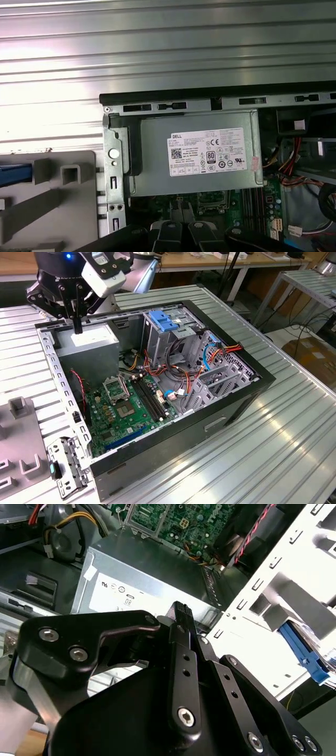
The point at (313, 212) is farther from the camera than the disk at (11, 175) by 88mm.
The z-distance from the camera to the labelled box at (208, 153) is 216mm.
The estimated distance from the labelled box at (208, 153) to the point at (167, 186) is 52mm.
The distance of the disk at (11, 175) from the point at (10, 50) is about 232mm.
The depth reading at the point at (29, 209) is 275mm.
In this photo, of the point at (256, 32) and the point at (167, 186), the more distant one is the point at (256, 32).
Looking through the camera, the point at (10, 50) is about 377mm away.
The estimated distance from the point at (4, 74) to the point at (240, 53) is 420mm.
